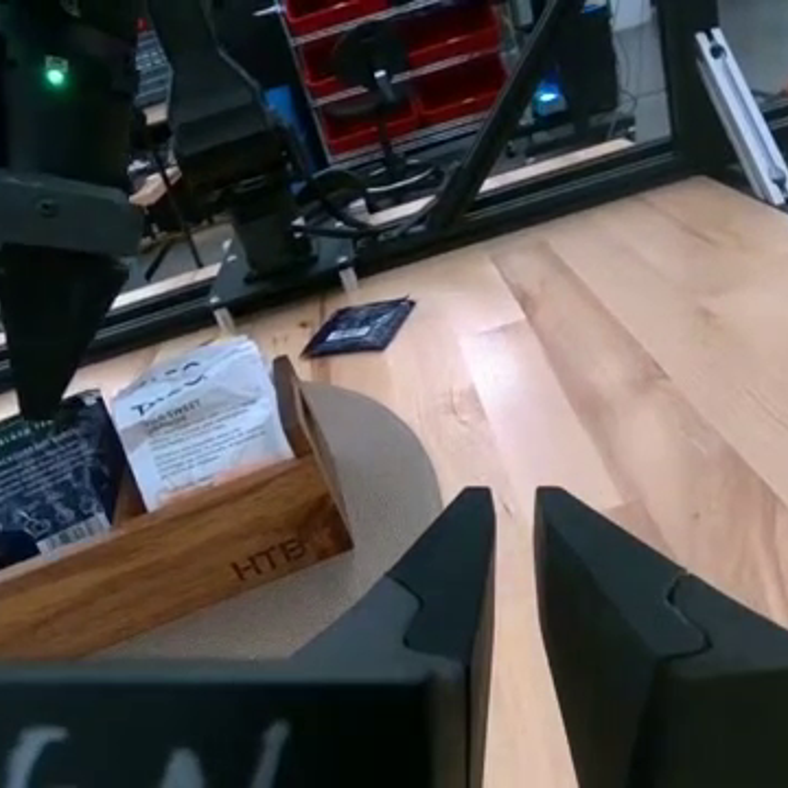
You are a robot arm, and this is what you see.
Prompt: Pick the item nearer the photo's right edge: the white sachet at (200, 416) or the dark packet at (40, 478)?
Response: the white sachet

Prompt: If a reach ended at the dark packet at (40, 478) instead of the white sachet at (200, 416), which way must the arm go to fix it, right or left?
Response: right

